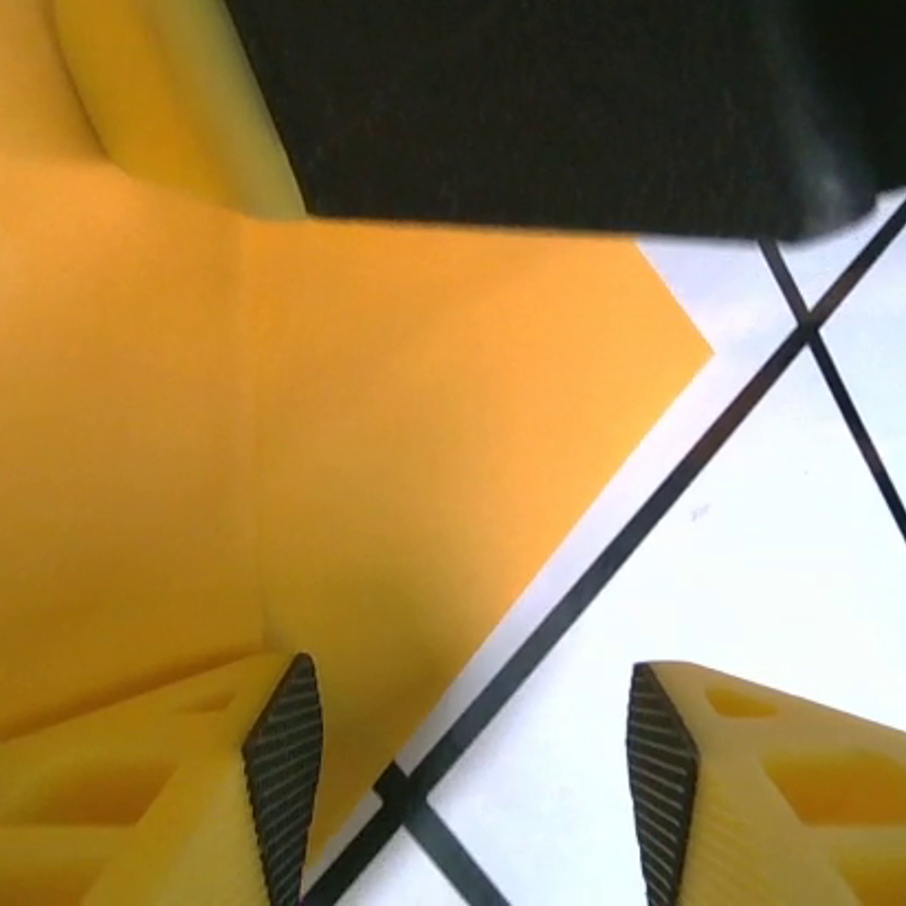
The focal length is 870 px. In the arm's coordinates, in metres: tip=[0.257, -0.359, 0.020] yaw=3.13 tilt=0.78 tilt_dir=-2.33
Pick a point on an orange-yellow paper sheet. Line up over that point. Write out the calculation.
Orange-yellow paper sheet: pixel (104, 434)
Going straight down, the gripper lands at: (411, 675)
Error right in the image ≈ -0.036 m
Error up in the image ≈ 0.029 m
Image right, in the arm's axes = (cos(yaw), sin(yaw)) = (cos(3.13), sin(3.13)) = (-1.000, 0.012)
Image up, in the arm's axes = (-sin(yaw), cos(yaw)) = (-0.012, -1.000)
Move = error right · image right + error up · image up = -0.036 · (-1.000, 0.012) + 0.029 · (-0.012, -1.000) = (0.036, -0.029) m
New position = tip + move = (0.257, -0.359) + (0.036, -0.029) = (0.293, -0.388) m
Length of the move = √(0.036² + (-0.029)²) = 0.046 m
Lined up before moving (within 0.02 m)? 0.046 ≥ 0.02, so no
